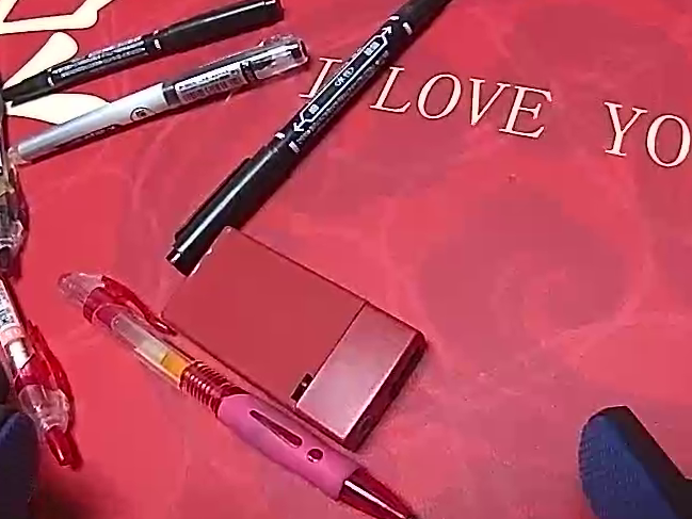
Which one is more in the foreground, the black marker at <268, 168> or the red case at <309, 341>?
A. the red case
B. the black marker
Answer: A.
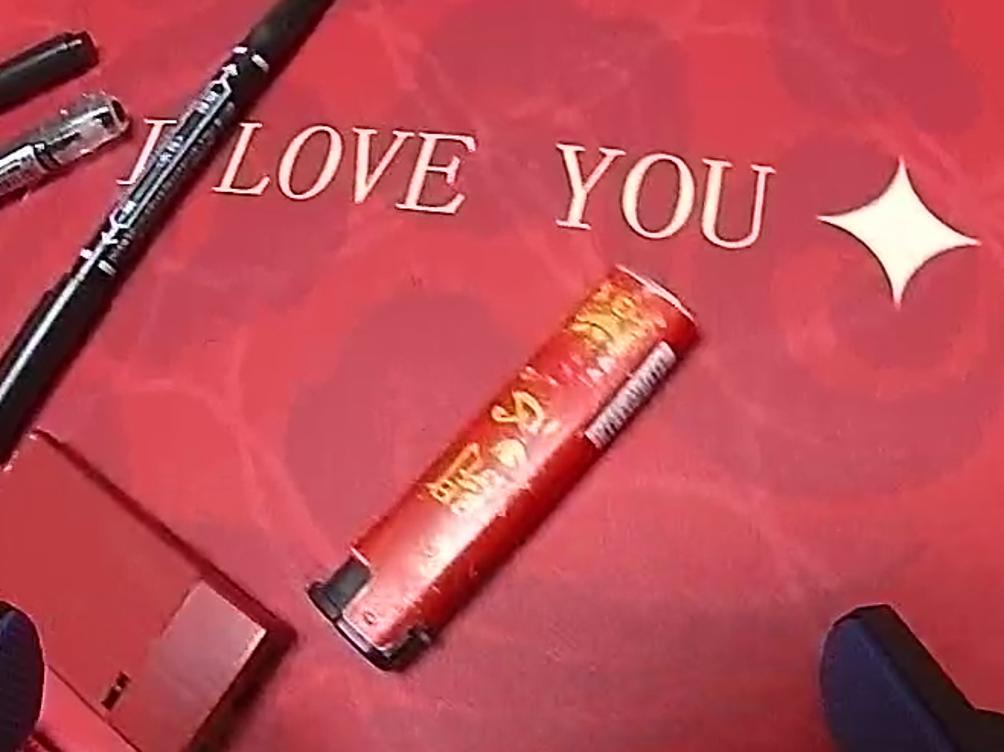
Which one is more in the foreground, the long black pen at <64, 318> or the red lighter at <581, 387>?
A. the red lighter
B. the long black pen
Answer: A.
